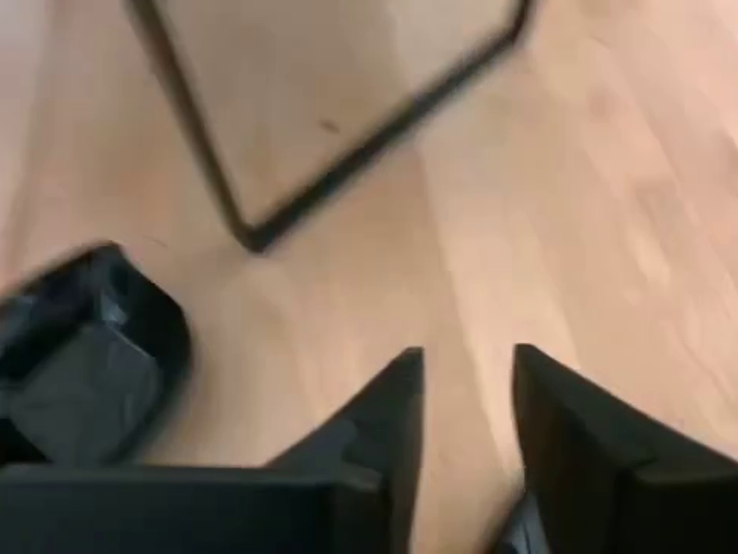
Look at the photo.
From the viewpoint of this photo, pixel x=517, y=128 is 27 cm away.
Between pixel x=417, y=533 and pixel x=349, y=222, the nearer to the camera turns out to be pixel x=417, y=533.
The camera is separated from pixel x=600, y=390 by 8 cm.
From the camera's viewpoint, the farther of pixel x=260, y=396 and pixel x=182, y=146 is pixel x=182, y=146.
